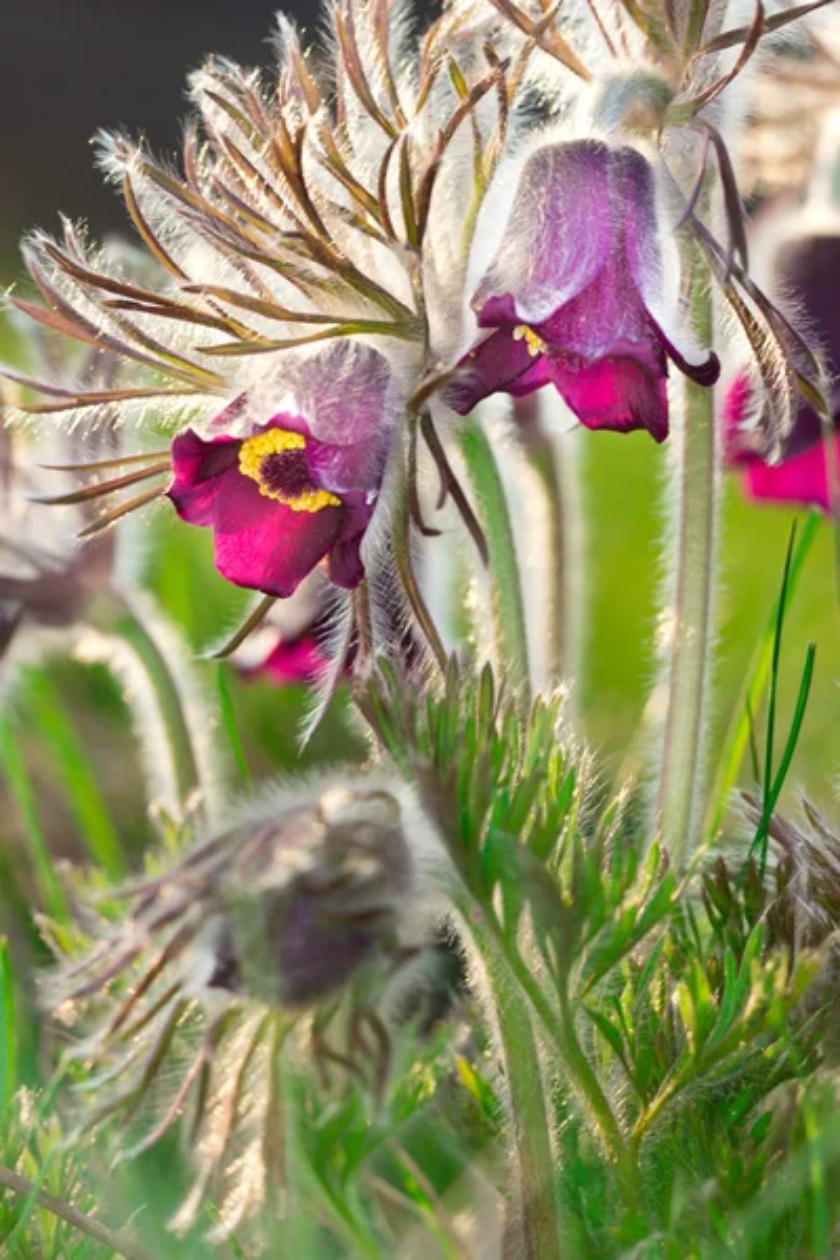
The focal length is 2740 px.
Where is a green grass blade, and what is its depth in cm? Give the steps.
Location: (759, 681)
Endpoints: (708, 836), (813, 513)
Size in pixels = sqrt((813 - 708)^2 + (836 - 513)^2) = 340 px
Actual size: about 3.9 cm
Distance = focal length * actual size / size in pixels = 2740 * 3.9 / 340 = 31.4 cm
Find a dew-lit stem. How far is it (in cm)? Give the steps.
Location: (691, 618)
Endpoints: (679, 866), (704, 295)
Size in pixels = sqrt((704 - 679)^2 + (866 - 295)^2) = 572 px
Actual size: about 6.2 cm
Distance = focal length * actual size / size in pixels = 2740 * 6.2 / 572 = 29.7 cm
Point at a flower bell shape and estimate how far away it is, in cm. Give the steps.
Location: (582, 295)
Endpoints: (576, 141), (589, 427)
Size in pixels = sqrt((589 - 576)^2 + (427 - 141)^2) = 286 px
Actual size: about 2.9 cm
Distance = focal length * actual size / size in pixels = 2740 * 2.9 / 286 = 27.8 cm
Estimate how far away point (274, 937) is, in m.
0.274
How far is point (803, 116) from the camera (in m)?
0.376
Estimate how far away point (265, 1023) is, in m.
0.286
